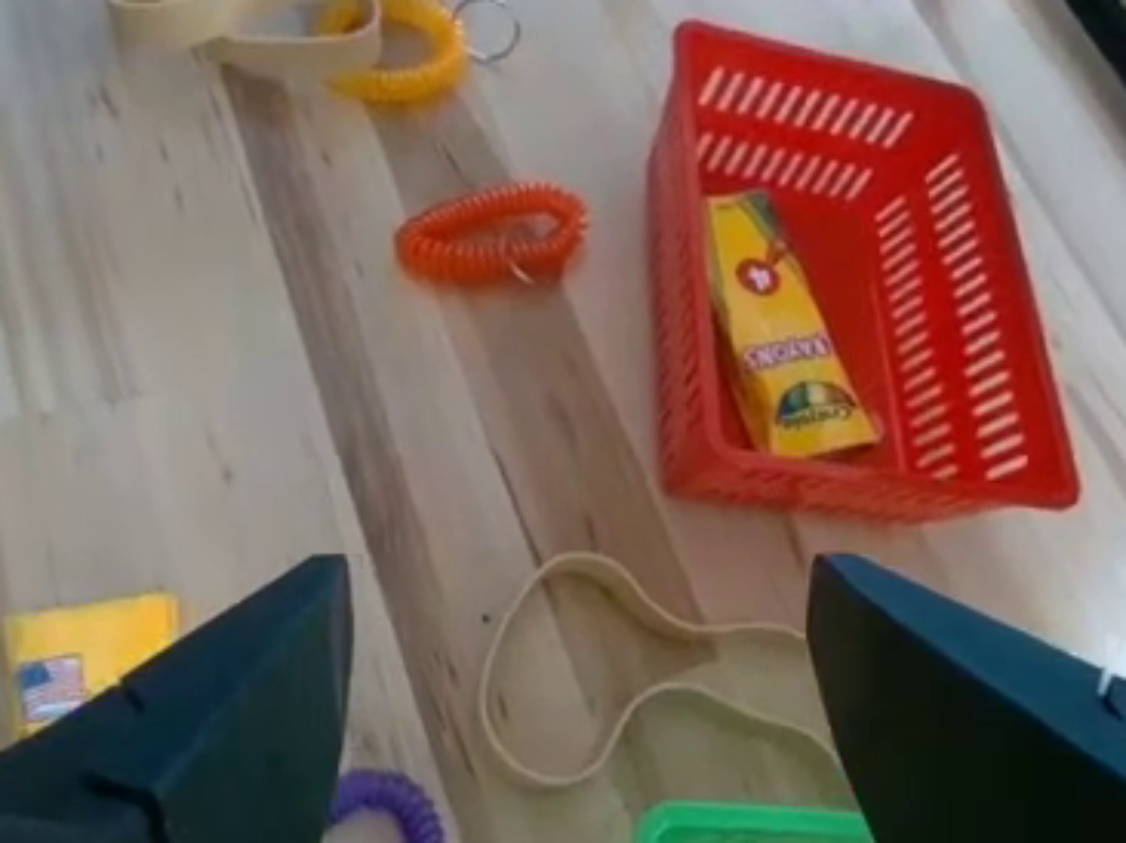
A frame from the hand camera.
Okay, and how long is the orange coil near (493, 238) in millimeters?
61
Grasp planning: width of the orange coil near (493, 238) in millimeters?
33
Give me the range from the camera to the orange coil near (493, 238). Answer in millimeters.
324
